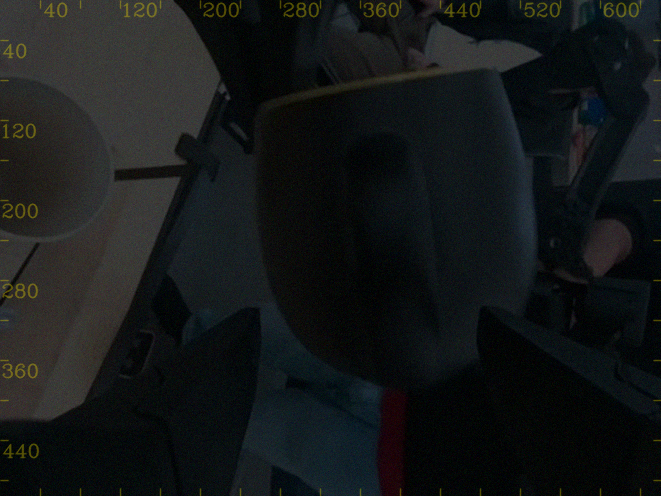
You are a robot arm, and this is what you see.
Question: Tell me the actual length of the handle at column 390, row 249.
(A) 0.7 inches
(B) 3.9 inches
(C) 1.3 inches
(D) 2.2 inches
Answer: (D) 2.2 inches

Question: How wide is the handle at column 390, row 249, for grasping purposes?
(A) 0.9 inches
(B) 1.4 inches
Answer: (A) 0.9 inches

